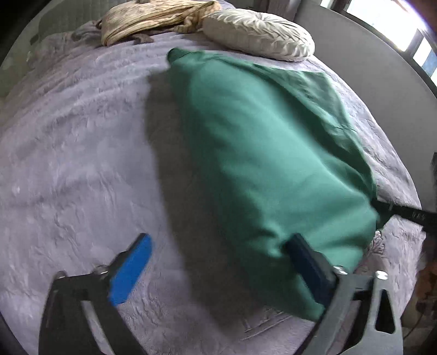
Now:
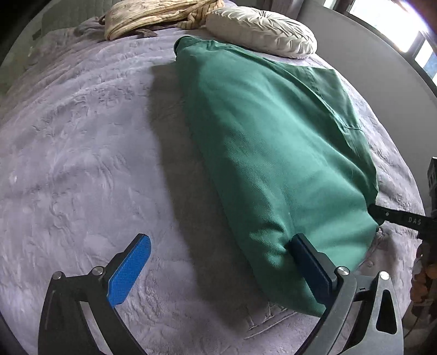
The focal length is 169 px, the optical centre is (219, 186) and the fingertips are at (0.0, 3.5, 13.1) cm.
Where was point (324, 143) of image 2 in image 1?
[316, 147]
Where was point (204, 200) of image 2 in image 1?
[201, 211]
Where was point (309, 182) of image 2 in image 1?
[302, 187]
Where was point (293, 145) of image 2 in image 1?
[284, 151]
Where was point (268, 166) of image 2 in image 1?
[259, 174]
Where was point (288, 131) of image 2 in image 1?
[279, 137]
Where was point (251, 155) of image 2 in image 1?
[242, 164]
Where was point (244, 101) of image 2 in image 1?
[234, 111]
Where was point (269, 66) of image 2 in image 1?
[258, 73]
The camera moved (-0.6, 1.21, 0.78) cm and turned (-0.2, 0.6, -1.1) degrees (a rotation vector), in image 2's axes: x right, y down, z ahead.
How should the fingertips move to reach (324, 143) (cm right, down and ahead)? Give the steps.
Same point in image 1: (316, 147)
Lens distortion: too large to triangulate
Depth ≈ 16.9 cm
Right of the camera ≈ 12.5 cm
Down from the camera ≈ -5.1 cm
Offset = (right, down, depth) - fingertips = (12.5, -5.1, 16.9) - (0.0, 3.5, 13.1) = (12.5, -8.6, 3.8) cm
Is that point where the fingertips would close? no
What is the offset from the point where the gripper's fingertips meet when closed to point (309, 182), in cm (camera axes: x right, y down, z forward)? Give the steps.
Same point in image 1: (302, 187)
Lens distortion: too large to triangulate
Depth ≈ 13.3 cm
Right of the camera ≈ 7.8 cm
Down from the camera ≈ -0.3 cm
Offset = (right, down, depth) - fingertips = (7.8, -0.3, 13.3) - (0.0, 3.5, 13.1) = (7.8, -3.8, 0.2) cm
Is that point where the fingertips would close? no
